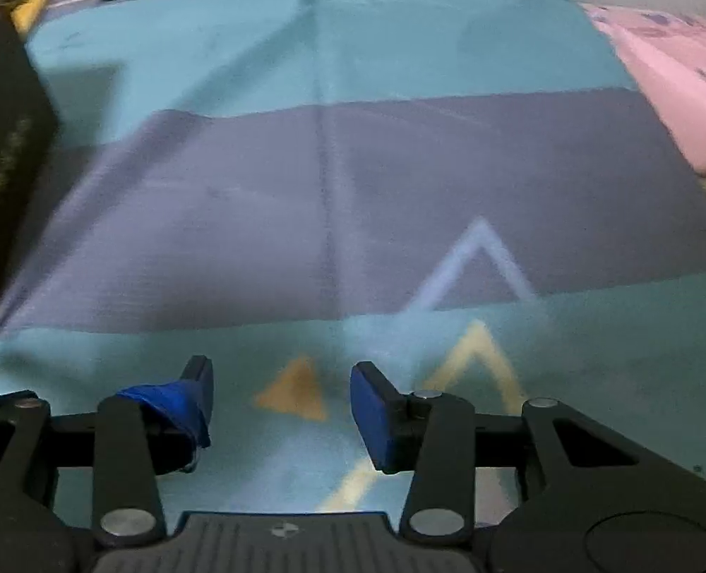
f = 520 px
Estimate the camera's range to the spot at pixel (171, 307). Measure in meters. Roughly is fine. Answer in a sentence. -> Looking through the camera, the spot at pixel (171, 307) is about 0.26 meters away.
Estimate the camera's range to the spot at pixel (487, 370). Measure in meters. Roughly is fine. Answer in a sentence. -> Looking through the camera, the spot at pixel (487, 370) is about 0.24 meters away.
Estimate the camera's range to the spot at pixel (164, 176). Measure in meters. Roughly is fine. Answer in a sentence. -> Looking through the camera, the spot at pixel (164, 176) is about 0.31 meters away.
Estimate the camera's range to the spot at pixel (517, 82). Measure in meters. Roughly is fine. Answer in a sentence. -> Looking through the camera, the spot at pixel (517, 82) is about 0.36 meters away.
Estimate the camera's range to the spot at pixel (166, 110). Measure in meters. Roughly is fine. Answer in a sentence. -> Looking through the camera, the spot at pixel (166, 110) is about 0.33 meters away.
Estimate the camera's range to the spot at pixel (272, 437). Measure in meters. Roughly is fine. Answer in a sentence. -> Looking through the camera, the spot at pixel (272, 437) is about 0.22 meters away.
